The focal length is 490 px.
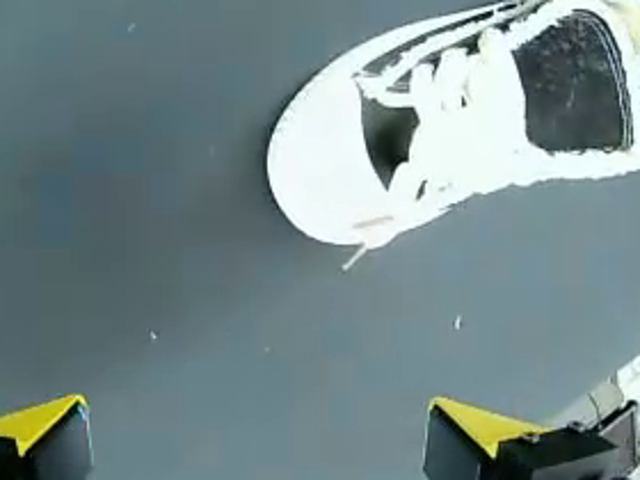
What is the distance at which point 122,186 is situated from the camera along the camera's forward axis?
25.8 centimetres

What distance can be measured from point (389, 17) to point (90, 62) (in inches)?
6.92

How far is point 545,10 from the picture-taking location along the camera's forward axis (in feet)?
0.57

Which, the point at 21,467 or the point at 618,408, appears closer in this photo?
the point at 21,467

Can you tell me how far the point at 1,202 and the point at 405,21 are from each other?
0.879 feet

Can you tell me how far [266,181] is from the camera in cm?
27.0

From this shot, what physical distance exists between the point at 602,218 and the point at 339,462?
0.26 m

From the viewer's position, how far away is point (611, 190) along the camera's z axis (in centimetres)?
30.6

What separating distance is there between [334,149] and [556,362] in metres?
0.24

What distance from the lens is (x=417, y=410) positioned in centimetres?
31.7

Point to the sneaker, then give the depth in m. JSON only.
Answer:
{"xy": [465, 122], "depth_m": 0.196}

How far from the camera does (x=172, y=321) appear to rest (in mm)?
279

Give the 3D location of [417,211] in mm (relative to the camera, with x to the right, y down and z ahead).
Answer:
(47, -14, 232)

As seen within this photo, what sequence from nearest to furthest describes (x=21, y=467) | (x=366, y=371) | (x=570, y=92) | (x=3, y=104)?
(x=21, y=467)
(x=570, y=92)
(x=3, y=104)
(x=366, y=371)

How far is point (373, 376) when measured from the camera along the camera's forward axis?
30.6 cm

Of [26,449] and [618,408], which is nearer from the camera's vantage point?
[26,449]

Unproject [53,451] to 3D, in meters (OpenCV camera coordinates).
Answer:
(-0.053, 0.043, 0.080)

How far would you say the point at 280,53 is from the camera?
25.6 centimetres
